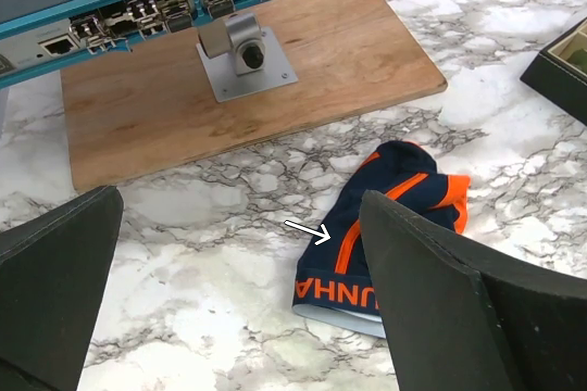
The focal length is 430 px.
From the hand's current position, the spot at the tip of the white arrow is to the right.
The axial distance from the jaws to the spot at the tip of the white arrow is 10.1 cm.
